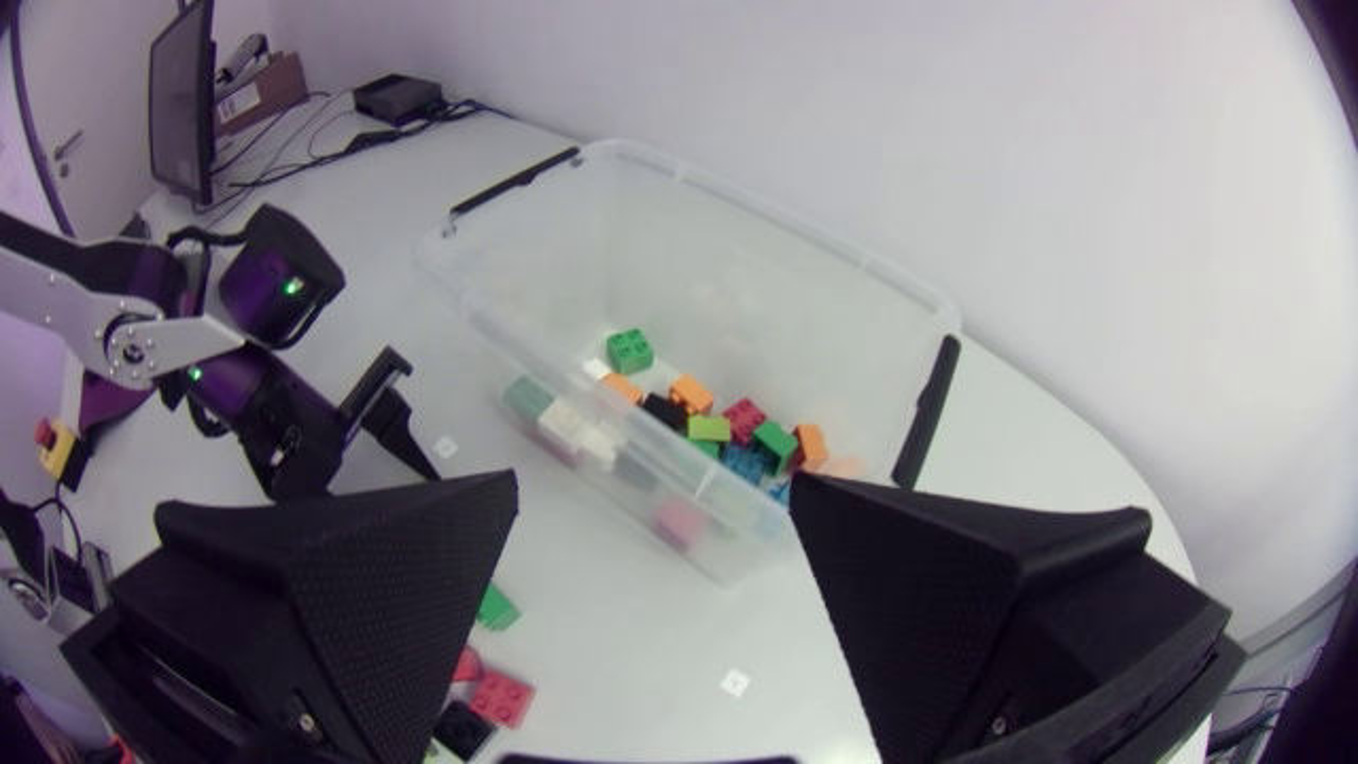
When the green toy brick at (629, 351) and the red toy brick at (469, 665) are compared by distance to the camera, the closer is the red toy brick.
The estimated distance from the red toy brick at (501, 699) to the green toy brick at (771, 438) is 10.3 inches.
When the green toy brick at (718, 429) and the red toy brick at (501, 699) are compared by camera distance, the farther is the green toy brick.
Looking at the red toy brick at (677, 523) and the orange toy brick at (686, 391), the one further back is the orange toy brick.
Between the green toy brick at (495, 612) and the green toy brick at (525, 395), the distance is 5.6 inches.
